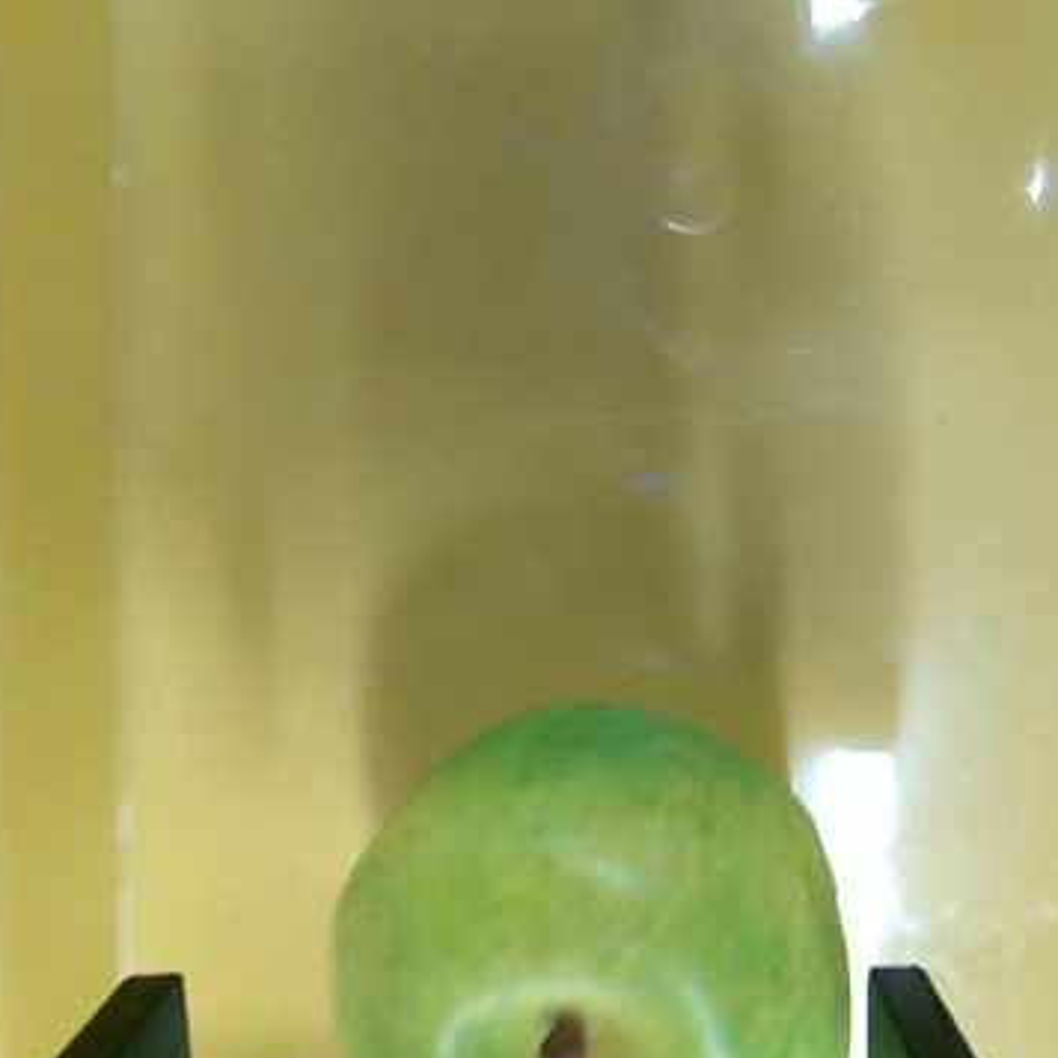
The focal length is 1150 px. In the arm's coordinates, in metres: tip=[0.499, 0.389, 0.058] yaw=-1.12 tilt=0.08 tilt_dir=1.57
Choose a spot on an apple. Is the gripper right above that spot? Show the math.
Apple: at (592, 961)
Where the gripper would land: (528, 990)
Error right in the picture ≈ 0.011 m
Error up in the picture ≈ 0.014 m
Picture right, in the arm's axes = (cos(yaw), sin(yaw)) = (cos(-1.12), sin(-1.12)) = (0.436, -0.900)
Picture up, in the arm's axes = (-sin(yaw), cos(yaw)) = (0.900, 0.436)
Move = error right × picture right + error up × picture up = 0.011 × (0.436, -0.900) + 0.014 × (0.900, 0.436) = (0.017, -0.004) m
New position = tip + move = (0.499, 0.389) + (0.017, -0.004) = (0.516, 0.385) m
Length of the move = √(0.017² + (-0.004)²) = 0.017 m
Lined up (within 0.02 m)? 0.017 < 0.02, so yes
